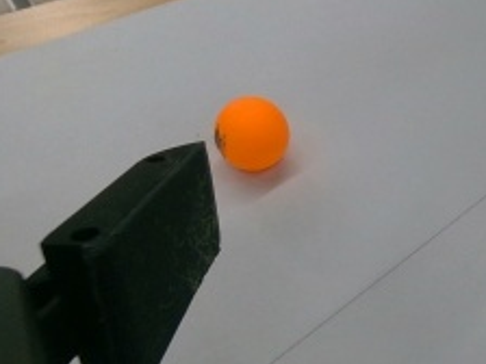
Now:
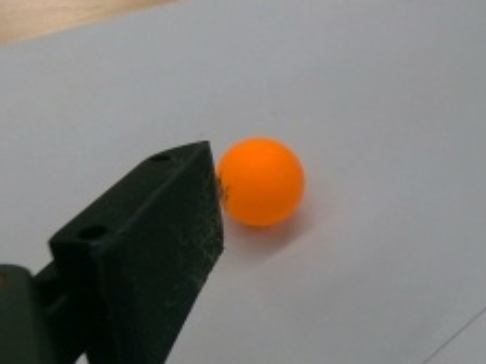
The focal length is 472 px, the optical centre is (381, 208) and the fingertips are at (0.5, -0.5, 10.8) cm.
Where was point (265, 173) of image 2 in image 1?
[255, 126]
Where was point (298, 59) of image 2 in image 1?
[286, 40]
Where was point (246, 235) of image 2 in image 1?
[241, 178]
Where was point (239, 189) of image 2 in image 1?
[233, 139]
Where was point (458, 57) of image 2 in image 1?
[433, 28]
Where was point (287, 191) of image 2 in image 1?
[275, 141]
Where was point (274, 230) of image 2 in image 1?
[266, 174]
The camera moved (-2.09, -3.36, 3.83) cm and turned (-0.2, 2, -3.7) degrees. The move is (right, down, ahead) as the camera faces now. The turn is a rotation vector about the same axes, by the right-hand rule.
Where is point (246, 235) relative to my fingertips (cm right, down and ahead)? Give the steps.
Match in image 1: (241, 178)
Lens distortion: small
With the camera's turn undone = (241, 178) rotated by (0.2, -2, 3.7) degrees = (225, 166)
Shift in y = 166 - 235 = -69 px
Pixels from centre = 166 - 208 = -42 px
Depth = (focal length * move down - pixels from centre * move ahead) / shift = (472 * (-3.36) - (-42) * 3.83) / (-69) = (-1585.92 - (-160.86)) / (-69) = -1425.06 / (-69) = 20.7 cm
Right of the camera = (x - centre x) * depth / focal length = (246 - 381) * 20.7 / 472 = -5.9 cm
Down from the camera = (y - centre y) * depth / focal length = (235 - 208) * 20.7 / 472 = 1.2 cm
Offset = (right, down, depth) - fingertips = (-5.9, 1.2, 20.7) - (0.5, -0.5, 10.8) = (-6.4, 1.7, 9.9) cm
Would closing now pinch that exact spot? no
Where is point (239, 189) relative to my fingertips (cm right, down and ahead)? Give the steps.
Match in image 1: (233, 139)
Lens distortion: small
With the camera's turn undone = (233, 139) rotated by (0.2, -2, 3.7) degrees = (220, 126)
Shift in y = 126 - 189 = -63 px
Pixels from centre = 126 - 208 = -82 px
Depth = (focal length * move down - pixels from centre * move ahead) / shift = (472 * (-3.36) - (-82) * 3.83) / (-63) = (-1585.92 - (-314.06)) / (-63) = -1271.86 / (-63) = 20.2 cm
Right of the camera = (x - centre x) * depth / focal length = (239 - 381) * 20.2 / 472 = -6.1 cm
Down from the camera = (y - centre y) * depth / focal length = (189 - 208) * 20.2 / 472 = -0.8 cm
Offset = (right, down, depth) - fingertips = (-6.1, -0.8, 20.2) - (0.5, -0.5, 10.8) = (-6.6, -0.3, 9.4) cm
Would closing now pinch that exact spot? no
